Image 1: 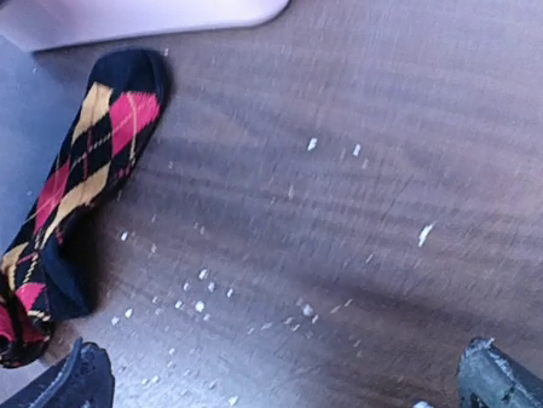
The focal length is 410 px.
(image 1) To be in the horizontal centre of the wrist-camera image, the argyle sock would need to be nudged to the right.
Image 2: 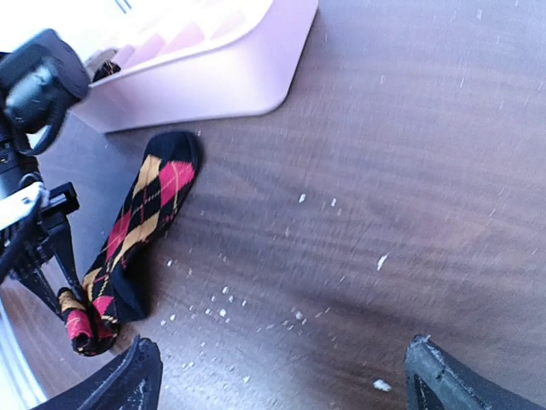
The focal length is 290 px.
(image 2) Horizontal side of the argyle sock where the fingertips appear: right
